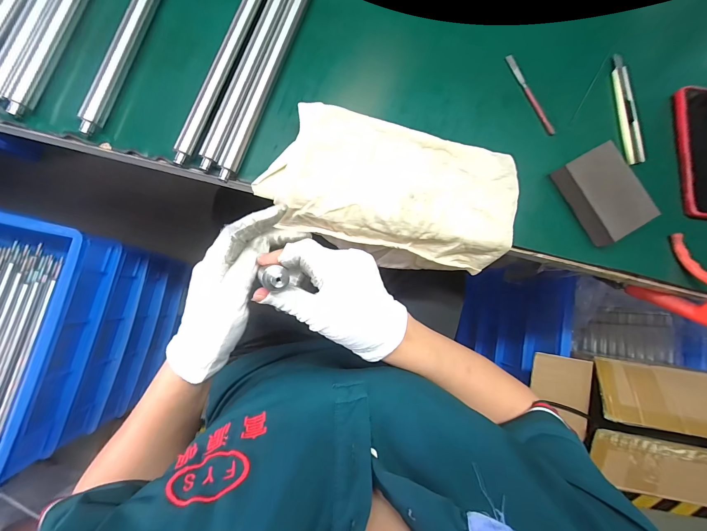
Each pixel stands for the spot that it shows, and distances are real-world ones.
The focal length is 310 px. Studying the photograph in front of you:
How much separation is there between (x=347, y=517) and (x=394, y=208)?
251 millimetres

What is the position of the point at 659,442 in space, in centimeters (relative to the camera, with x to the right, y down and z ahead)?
(46.0, 26.5, 46.6)

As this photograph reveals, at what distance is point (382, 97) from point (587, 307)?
525 millimetres

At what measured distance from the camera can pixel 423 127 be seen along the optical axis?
34.0 centimetres

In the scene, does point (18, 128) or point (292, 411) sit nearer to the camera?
point (292, 411)

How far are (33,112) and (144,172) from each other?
1100mm

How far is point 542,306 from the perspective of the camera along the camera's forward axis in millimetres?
623

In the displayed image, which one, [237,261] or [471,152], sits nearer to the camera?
[237,261]

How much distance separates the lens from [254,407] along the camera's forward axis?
231 mm

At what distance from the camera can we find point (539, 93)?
355 mm

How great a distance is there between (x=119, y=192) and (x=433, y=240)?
139.5 cm

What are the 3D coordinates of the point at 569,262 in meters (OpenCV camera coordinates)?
(0.233, -0.003, 0.334)

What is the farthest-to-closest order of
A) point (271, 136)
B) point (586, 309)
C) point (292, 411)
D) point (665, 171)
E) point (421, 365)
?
point (586, 309)
point (665, 171)
point (271, 136)
point (421, 365)
point (292, 411)

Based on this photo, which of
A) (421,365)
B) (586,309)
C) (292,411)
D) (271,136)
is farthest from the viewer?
(586,309)

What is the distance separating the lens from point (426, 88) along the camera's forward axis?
1.134 ft

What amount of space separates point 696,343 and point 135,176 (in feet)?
5.619

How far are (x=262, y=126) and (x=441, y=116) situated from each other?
0.195m

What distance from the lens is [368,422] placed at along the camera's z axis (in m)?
0.217

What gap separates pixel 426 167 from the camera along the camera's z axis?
0.325m

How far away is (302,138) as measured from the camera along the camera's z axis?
0.981ft

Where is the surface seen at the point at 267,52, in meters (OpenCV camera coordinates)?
(-0.088, -0.219, 0.319)

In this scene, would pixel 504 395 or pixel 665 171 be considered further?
pixel 665 171

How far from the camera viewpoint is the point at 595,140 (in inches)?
13.84
